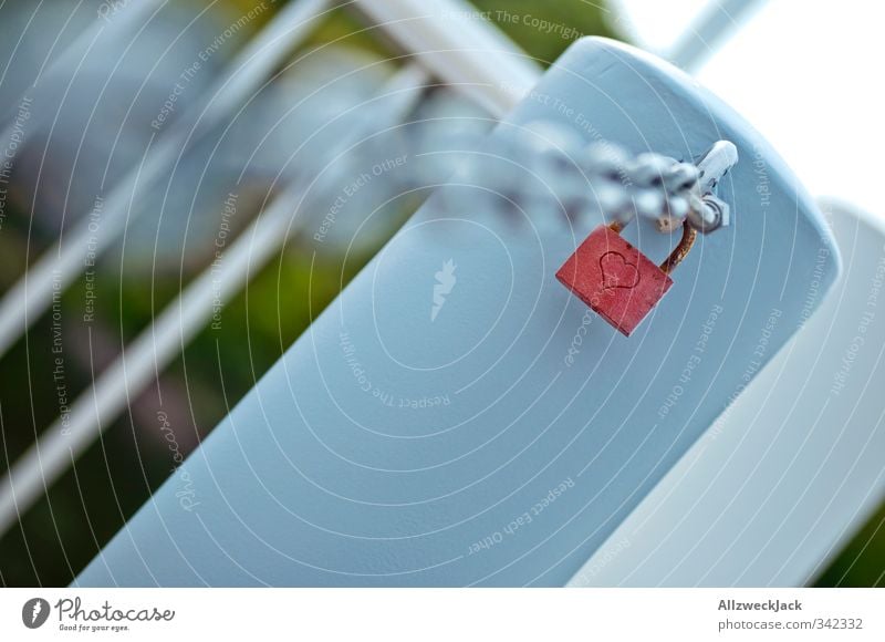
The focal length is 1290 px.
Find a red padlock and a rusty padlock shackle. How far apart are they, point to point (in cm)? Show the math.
Red padlock: pixel (620, 276), depth ≈ 55.9 cm
Rusty padlock shackle: pixel (676, 250), depth ≈ 56.0 cm
Difference in the image plane ≈ 2.7 cm
Depth difference = 56.0 − 55.9 = 0.1 cm
Distance = √(difference in the image plane² + depth difference²) = √(2.7² + 0.1²) = 2.7 cm
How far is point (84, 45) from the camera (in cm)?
68.1
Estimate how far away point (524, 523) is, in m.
0.585
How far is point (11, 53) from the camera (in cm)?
64.4
